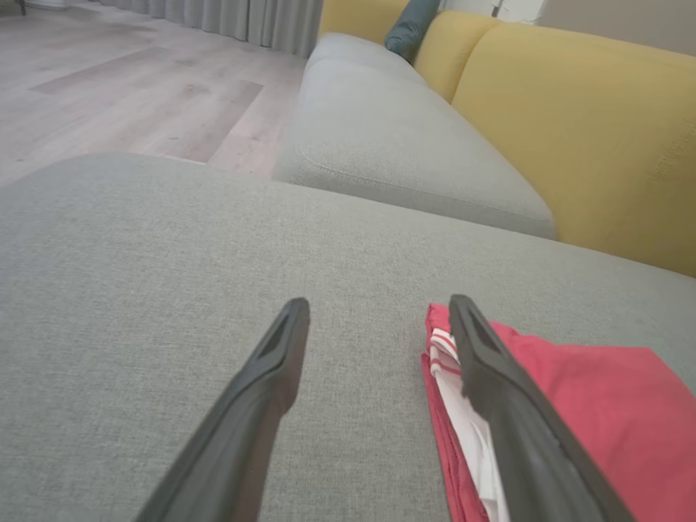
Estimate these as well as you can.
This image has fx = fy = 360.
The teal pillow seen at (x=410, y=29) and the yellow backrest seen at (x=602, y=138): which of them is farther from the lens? teal pillow
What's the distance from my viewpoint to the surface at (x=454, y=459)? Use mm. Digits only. 187
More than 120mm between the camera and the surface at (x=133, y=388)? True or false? True.
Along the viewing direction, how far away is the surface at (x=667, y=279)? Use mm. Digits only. 480
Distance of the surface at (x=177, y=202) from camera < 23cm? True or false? False.
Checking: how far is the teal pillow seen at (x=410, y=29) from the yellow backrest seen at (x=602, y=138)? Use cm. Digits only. 187
